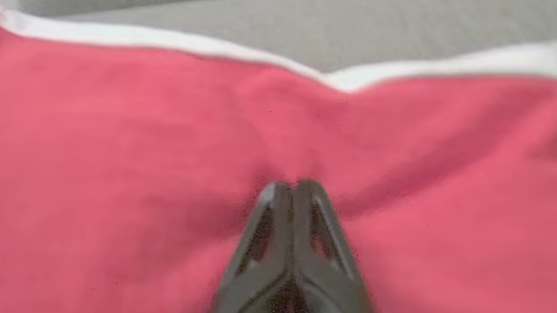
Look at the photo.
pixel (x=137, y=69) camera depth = 13.9 centimeters
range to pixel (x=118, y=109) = 12.9 centimeters
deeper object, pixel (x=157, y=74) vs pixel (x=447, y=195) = pixel (x=157, y=74)
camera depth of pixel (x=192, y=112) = 12.5 centimeters
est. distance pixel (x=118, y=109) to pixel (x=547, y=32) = 14.7 centimeters
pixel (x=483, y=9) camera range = 19.7 centimeters
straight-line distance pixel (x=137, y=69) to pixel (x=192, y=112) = 2.5 centimeters
